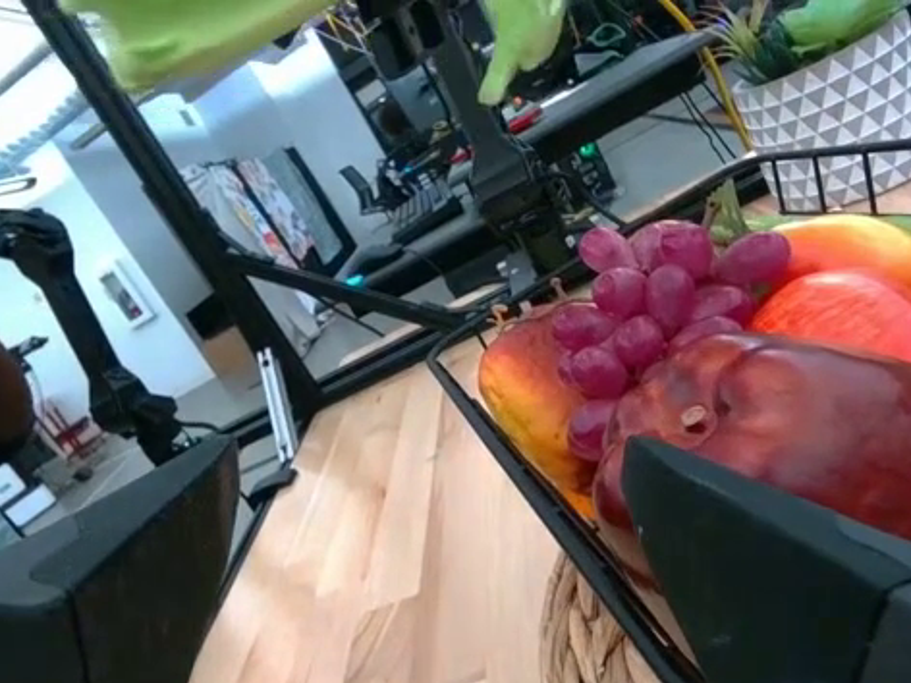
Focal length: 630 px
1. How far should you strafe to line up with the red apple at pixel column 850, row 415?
right: 6.6 centimeters
